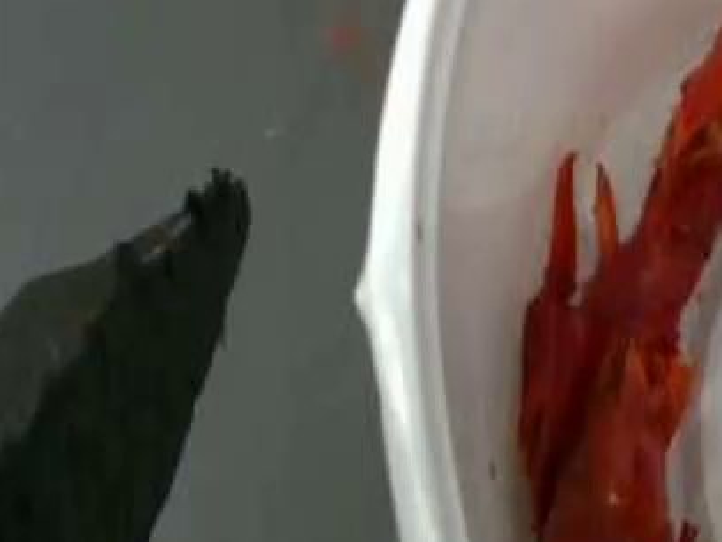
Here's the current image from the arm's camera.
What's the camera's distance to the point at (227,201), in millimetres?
119 millimetres
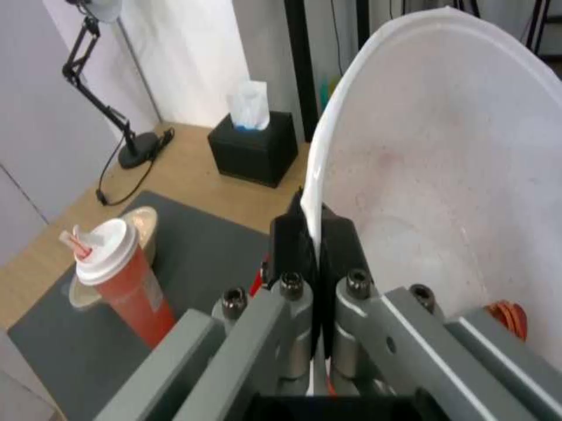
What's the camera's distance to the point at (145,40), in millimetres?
976 millimetres
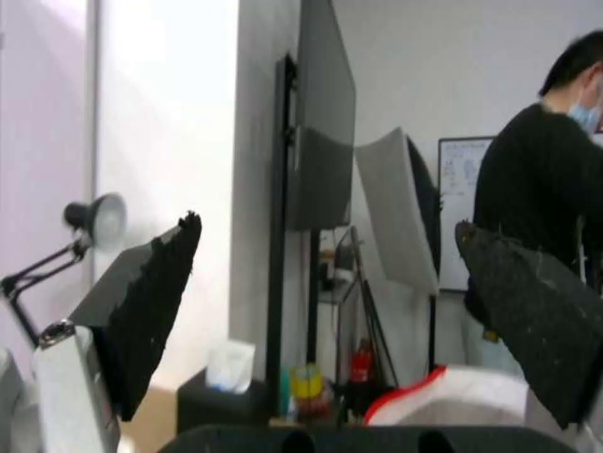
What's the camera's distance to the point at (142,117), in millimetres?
989 millimetres
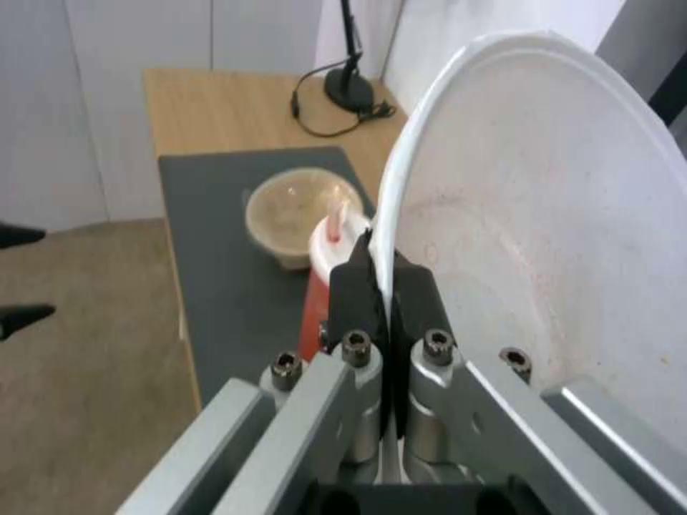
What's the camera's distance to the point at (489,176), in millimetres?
191 millimetres
